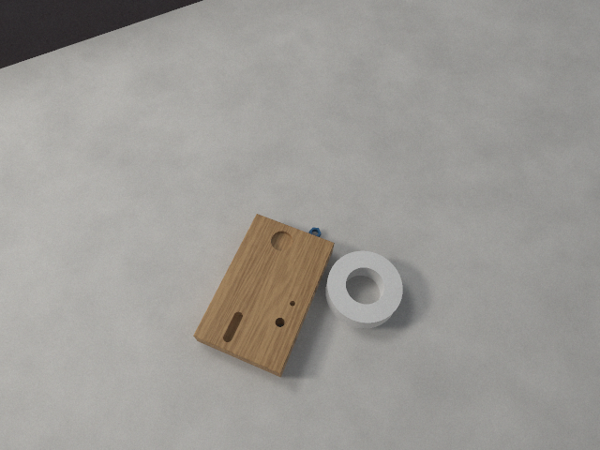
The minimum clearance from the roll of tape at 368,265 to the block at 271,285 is 0.5 centimetres.
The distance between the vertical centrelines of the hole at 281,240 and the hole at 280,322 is 7.1 centimetres.
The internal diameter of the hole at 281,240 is 1.9 centimetres.
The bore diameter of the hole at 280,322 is 0.8 centimetres.
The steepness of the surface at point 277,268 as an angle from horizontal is 0 deg.
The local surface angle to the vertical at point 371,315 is 90 deg.
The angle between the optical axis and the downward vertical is 27 deg.
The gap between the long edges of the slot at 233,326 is 0.7 centimetres.
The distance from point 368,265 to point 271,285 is 8.4 centimetres.
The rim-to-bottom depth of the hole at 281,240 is 0.5 centimetres.
